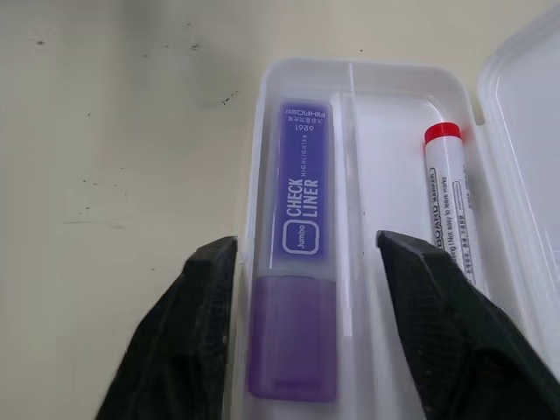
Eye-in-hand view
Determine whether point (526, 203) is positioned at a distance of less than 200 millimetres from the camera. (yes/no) yes
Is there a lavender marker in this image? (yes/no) yes
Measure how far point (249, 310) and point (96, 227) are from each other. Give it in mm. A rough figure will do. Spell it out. sixty-five millimetres
